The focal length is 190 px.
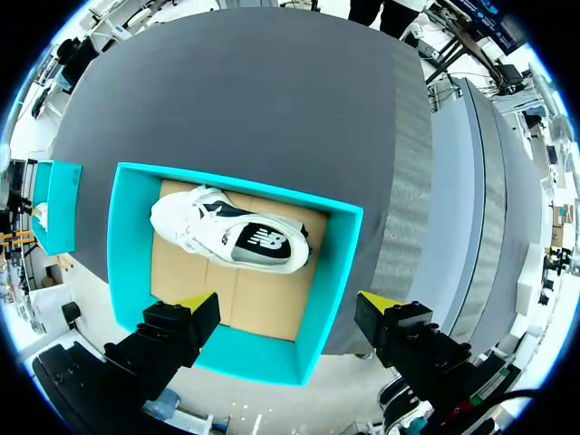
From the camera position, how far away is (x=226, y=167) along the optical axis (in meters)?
0.347

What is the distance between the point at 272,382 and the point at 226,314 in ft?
0.581

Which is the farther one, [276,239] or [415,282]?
[415,282]

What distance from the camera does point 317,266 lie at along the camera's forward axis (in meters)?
0.350

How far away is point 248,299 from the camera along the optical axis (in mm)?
355

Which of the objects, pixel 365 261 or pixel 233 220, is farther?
pixel 365 261

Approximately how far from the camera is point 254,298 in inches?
14.00

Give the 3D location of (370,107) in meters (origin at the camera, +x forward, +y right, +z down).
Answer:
(0.350, 0.185, -0.260)

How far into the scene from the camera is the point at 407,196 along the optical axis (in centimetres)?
36.4

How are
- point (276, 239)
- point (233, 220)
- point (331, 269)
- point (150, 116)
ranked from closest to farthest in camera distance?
point (233, 220) < point (331, 269) < point (276, 239) < point (150, 116)

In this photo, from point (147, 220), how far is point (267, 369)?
0.366 m

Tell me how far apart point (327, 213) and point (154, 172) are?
30.2 centimetres

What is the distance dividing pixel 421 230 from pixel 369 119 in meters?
0.282

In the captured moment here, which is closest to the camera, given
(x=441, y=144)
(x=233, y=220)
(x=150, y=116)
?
(x=233, y=220)

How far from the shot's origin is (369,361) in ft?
3.885

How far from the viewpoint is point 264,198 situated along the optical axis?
0.345m

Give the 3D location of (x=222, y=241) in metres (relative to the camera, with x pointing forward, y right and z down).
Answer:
(0.235, -0.085, 0.025)

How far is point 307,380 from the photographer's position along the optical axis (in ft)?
0.755

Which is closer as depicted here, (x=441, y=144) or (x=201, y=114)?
(x=201, y=114)

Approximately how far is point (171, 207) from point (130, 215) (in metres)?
0.095

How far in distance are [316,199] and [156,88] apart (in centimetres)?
53.1

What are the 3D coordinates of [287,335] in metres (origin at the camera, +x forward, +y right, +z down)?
(0.361, -0.002, 0.244)

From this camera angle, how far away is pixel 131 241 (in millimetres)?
273
